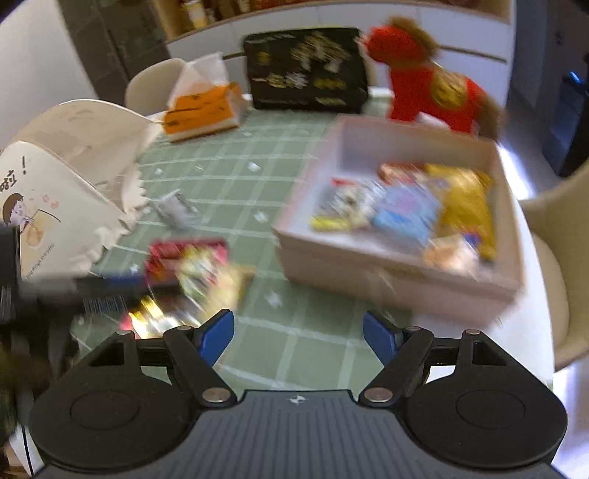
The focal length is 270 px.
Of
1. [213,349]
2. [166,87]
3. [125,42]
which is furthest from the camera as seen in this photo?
[125,42]

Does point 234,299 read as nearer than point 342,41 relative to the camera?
Yes

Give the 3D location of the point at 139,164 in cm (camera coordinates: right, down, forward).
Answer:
(-32.4, -17.1, 47.4)

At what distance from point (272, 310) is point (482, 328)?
191 mm

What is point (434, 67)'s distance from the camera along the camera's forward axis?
296 mm

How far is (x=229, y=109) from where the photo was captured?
440 mm

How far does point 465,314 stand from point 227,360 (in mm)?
205

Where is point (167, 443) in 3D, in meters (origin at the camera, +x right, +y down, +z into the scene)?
(-0.025, 0.037, 0.038)

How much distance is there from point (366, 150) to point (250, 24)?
1126mm

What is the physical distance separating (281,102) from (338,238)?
1.122 feet

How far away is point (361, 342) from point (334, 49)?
1.435 ft

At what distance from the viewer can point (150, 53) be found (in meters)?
1.107

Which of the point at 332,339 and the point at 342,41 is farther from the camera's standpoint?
the point at 342,41

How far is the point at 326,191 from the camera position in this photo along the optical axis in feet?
1.003

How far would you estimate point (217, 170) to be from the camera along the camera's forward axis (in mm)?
393

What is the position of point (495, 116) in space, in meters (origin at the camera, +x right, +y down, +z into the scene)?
(0.273, -0.183, 0.274)

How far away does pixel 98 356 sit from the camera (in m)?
0.064

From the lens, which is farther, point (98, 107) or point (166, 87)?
point (166, 87)

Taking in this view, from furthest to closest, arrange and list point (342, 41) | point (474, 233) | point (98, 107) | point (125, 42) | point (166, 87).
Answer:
point (125, 42)
point (166, 87)
point (98, 107)
point (342, 41)
point (474, 233)

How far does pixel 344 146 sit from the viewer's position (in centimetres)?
33.0

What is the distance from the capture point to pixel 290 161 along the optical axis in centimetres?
37.3

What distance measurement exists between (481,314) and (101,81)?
2228 millimetres

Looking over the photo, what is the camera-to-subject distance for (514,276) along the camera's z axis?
0.525 feet
